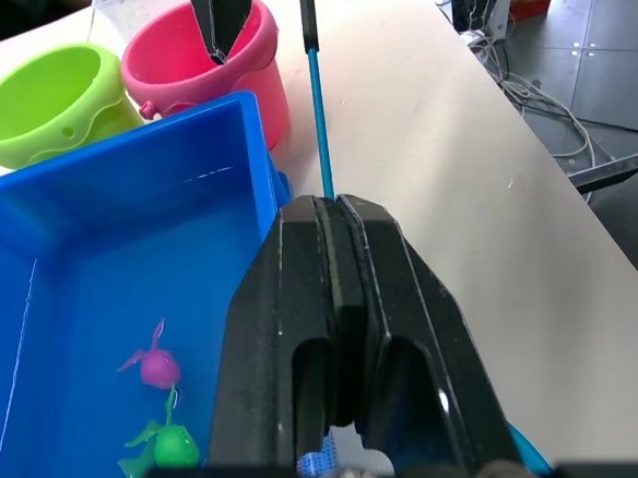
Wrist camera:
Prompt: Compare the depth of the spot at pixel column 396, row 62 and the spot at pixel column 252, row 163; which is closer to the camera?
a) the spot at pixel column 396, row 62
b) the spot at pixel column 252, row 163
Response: b)

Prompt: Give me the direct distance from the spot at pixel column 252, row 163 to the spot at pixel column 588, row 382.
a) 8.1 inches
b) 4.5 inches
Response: a)

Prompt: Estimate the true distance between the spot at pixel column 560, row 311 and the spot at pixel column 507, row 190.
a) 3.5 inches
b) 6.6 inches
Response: a)

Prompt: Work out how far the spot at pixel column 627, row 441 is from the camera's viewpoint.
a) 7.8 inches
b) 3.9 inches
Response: a)

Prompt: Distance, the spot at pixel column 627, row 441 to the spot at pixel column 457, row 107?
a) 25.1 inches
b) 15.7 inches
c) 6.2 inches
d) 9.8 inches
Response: d)

